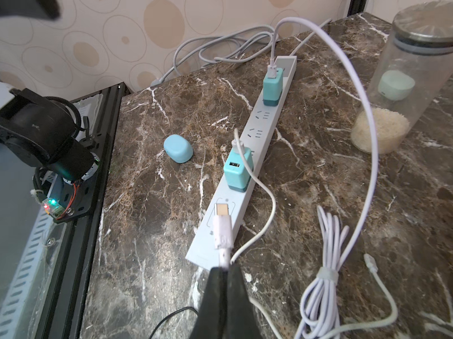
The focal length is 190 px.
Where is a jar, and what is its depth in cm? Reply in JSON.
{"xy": [436, 28], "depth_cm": 16.8}
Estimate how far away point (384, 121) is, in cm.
24.2
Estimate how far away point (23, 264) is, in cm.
30.1
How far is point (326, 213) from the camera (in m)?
0.249
